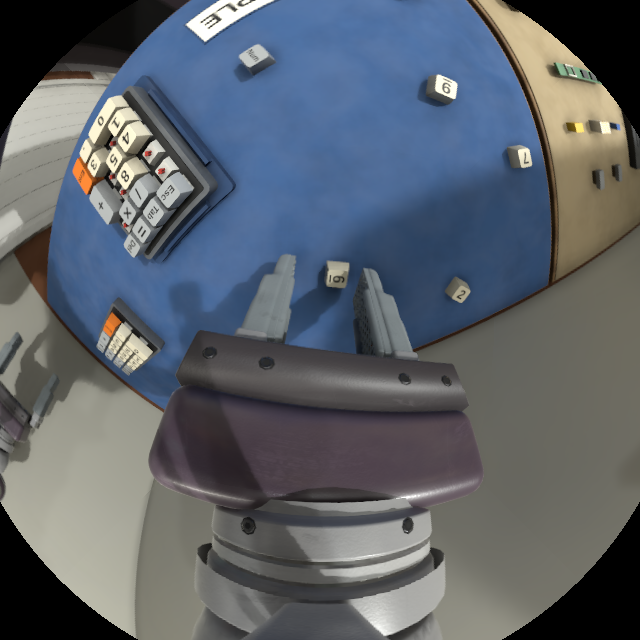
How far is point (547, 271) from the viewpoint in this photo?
150mm

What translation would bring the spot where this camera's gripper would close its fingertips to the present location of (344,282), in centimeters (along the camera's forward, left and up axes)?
(1.6, -1.5, 0.0)

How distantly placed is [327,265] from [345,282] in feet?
0.062

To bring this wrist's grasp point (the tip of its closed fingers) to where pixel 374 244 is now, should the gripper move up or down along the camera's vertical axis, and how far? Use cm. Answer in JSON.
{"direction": "up", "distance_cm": 2.8}

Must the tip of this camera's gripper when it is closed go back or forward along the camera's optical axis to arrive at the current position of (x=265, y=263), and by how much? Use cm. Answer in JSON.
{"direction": "forward", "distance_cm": 1.9}

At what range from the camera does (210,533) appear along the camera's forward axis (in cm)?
17.1

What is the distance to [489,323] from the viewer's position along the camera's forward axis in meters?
0.195

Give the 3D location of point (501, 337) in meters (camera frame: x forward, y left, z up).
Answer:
(0.176, -0.189, -0.018)

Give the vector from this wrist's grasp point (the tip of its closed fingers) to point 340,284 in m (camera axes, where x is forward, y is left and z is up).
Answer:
(0.017, -0.012, -0.001)

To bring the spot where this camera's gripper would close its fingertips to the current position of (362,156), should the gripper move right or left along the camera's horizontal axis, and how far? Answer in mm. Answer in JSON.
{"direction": "right", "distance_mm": 24}

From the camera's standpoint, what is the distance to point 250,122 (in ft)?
0.325

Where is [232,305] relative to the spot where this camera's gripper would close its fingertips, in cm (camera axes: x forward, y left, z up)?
(4.8, 8.7, -1.5)

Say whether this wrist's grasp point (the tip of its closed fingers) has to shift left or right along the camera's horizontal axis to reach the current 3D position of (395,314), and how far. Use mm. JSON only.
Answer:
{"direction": "right", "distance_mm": 34}

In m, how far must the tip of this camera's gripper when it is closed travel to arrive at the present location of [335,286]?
0.020

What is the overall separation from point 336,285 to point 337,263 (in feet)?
0.056

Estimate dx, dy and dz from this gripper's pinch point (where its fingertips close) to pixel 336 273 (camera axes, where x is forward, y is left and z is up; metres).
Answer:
(0.011, -0.008, 0.006)

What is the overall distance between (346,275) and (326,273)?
1.6 centimetres

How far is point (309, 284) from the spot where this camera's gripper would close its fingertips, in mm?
34

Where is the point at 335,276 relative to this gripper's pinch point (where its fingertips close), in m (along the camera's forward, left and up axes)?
(0.012, -0.007, 0.004)

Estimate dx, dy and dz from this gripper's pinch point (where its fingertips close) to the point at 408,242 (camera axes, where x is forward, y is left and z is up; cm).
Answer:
(0.3, -6.4, 3.1)
